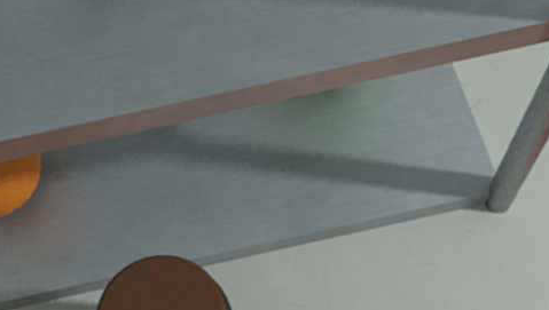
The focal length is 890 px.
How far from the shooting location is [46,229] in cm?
56.5

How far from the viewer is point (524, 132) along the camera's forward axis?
0.491m

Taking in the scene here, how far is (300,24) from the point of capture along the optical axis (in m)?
0.396

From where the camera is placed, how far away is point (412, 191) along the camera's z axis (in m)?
0.573

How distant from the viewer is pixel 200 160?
0.585 m

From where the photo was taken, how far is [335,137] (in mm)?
590

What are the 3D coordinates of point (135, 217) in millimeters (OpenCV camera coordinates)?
(-88, 40, 568)

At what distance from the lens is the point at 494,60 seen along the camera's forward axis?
635mm

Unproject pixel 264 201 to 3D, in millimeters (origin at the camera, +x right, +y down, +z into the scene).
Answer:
(-7, 30, 572)

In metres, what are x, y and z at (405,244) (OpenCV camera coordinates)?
(0.082, 0.056, 0.577)

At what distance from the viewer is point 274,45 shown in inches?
15.40

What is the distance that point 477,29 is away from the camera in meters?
0.393
